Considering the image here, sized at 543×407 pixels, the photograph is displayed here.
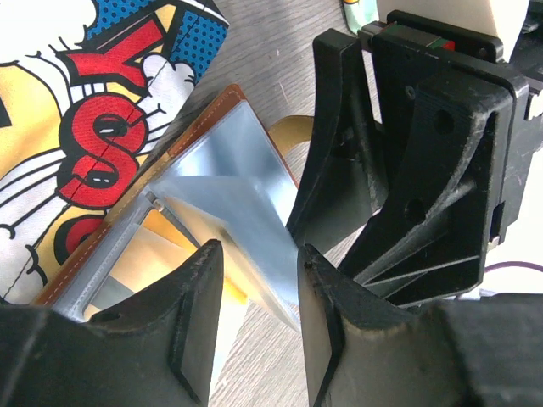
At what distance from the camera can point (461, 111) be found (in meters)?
0.098

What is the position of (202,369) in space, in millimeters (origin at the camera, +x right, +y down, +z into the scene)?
(-19, 44, 97)

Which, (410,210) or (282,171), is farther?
(282,171)

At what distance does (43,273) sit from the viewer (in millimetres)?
140

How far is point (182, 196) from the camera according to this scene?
15.5 centimetres

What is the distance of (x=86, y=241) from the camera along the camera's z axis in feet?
0.498

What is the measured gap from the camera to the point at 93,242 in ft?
0.504

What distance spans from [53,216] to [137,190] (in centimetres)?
3.6

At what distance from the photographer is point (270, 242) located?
0.507 feet

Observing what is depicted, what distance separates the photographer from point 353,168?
16.9cm

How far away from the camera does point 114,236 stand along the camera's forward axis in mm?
158

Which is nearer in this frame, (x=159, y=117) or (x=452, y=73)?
(x=452, y=73)

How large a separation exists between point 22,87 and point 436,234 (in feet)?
0.546

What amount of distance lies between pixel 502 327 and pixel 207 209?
0.126 m

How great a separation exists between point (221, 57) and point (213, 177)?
0.088 meters

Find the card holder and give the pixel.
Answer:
[232,181]

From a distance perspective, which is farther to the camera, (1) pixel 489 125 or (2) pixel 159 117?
(2) pixel 159 117

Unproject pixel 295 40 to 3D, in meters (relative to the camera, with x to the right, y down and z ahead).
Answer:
(0.017, -0.113, 0.254)
